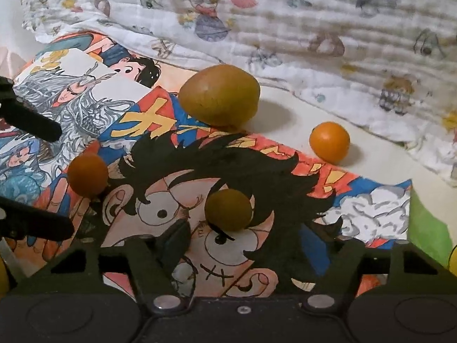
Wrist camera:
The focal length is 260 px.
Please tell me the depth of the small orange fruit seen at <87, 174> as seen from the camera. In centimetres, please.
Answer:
16.2 cm
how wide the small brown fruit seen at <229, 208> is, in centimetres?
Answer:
3.1 cm
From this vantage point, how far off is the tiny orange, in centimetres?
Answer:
20.5 cm
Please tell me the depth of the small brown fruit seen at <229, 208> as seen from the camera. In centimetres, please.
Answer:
15.8 cm
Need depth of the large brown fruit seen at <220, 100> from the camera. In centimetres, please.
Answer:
20.6 cm
